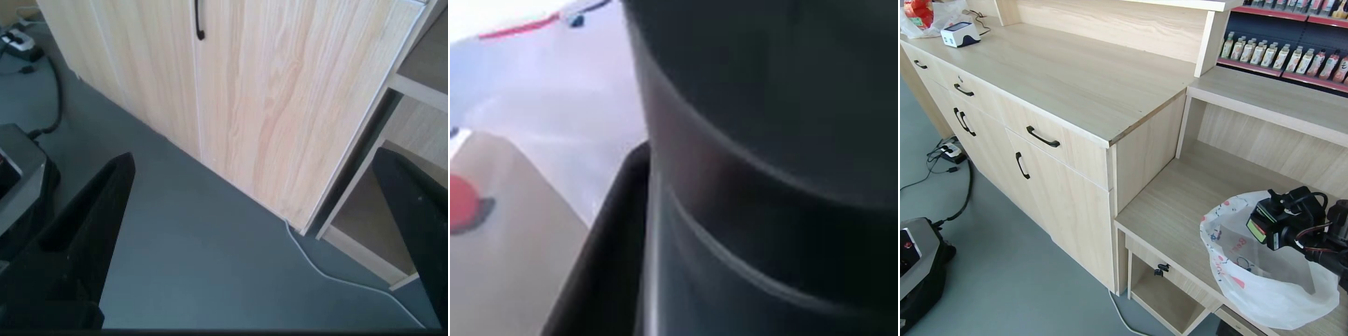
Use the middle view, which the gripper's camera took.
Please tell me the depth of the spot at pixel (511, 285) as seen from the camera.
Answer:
About 18.9 centimetres.
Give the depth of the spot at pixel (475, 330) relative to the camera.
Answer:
18.3 centimetres, roughly.
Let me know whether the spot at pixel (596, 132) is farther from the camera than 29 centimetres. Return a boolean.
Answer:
false
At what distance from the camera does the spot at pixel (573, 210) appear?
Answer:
Its depth is about 19.6 centimetres.
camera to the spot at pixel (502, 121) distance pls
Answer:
Close to 17.2 centimetres.
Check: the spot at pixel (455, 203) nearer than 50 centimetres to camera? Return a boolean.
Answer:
true
